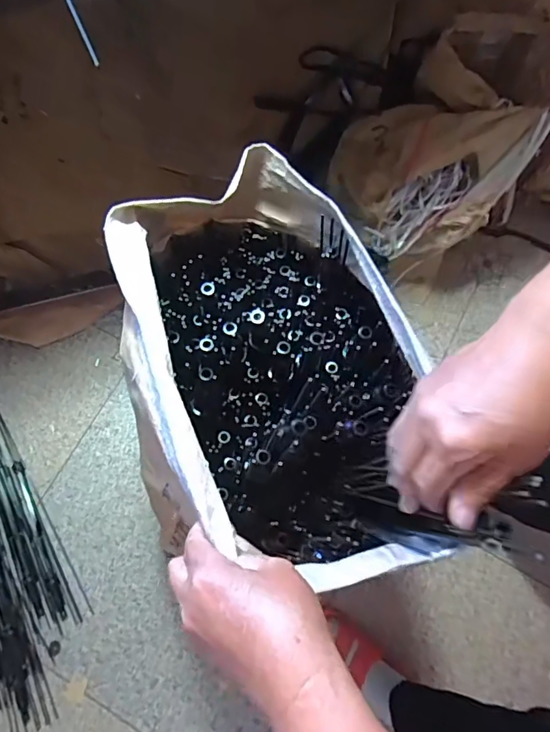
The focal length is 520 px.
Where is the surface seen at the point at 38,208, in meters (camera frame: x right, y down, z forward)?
(-0.529, -0.353, 1.098)

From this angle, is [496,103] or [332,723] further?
[496,103]

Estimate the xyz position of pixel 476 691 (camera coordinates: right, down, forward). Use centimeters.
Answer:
(35.8, 58.2, 101.4)

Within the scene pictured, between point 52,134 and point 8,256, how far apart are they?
0.942 feet

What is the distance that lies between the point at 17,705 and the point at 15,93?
3.822 ft

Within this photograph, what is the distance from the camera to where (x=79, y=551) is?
1.001 m

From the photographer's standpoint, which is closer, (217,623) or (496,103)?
(217,623)

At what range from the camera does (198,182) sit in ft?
3.764

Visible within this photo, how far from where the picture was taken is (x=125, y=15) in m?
0.940

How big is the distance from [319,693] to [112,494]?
2.775 feet

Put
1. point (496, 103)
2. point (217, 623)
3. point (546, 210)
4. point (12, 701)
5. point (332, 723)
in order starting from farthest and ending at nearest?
point (546, 210) → point (12, 701) → point (496, 103) → point (217, 623) → point (332, 723)

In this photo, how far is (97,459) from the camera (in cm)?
104.8

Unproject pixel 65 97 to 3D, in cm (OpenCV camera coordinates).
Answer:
(-44.3, -56.8, 102.7)

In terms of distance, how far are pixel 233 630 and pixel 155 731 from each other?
0.840 m

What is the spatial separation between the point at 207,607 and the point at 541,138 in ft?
2.782

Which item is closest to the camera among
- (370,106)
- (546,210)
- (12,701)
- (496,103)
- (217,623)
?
(217,623)

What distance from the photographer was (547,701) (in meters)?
1.009

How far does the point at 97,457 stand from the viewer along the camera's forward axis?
1049 mm

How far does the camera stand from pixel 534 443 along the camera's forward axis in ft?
0.972

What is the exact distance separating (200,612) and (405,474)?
14.8cm

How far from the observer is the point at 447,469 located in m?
0.308

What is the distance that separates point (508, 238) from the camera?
1.204 m

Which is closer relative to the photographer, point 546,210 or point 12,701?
point 12,701
